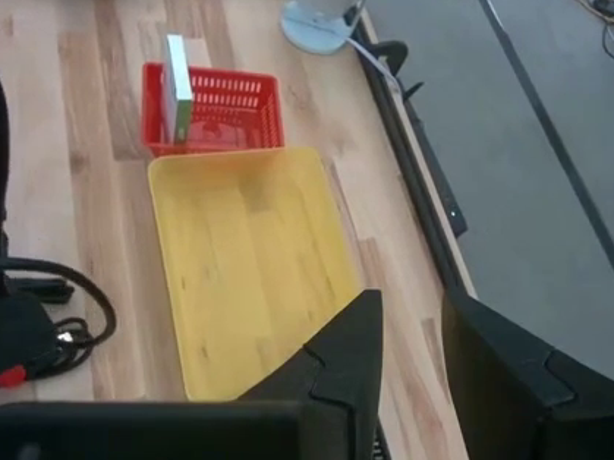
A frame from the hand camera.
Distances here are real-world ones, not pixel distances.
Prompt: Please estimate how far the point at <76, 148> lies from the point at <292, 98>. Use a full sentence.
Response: A string stretched from the point at <76, 148> to the point at <292, 98> would measure 27.3 centimeters.

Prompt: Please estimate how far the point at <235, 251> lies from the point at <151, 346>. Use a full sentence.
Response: A string stretched from the point at <235, 251> to the point at <151, 346> would measure 13.2 centimeters.

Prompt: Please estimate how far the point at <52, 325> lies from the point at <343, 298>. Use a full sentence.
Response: A string stretched from the point at <52, 325> to the point at <343, 298> would measure 29.0 centimeters.

